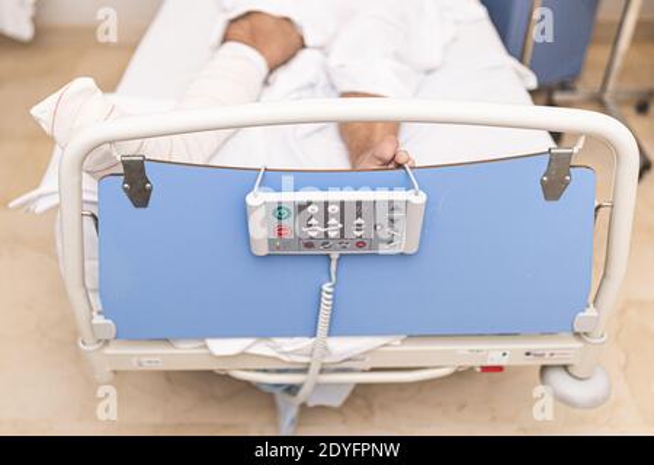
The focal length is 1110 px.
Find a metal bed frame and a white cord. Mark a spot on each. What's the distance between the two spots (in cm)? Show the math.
Metal bed frame: at (387, 356), depth ≈ 189.4 cm
White cord: at (320, 334), depth ≈ 183.4 cm
Gap across the image ≈ 12.1 cm
Depth gap = 189.4 - 183.4 = 6.0 cm
Distance = sqrt(gap across the image^2 + depth gap^2) = sqrt(12.1^2 + 6.0^2) = 13.5 cm
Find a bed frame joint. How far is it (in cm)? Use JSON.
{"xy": [135, 180], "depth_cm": 171.0}
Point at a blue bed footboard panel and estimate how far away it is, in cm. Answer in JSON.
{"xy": [374, 295], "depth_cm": 182.1}
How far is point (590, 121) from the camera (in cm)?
164.7
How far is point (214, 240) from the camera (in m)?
1.766
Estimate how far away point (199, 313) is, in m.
1.823
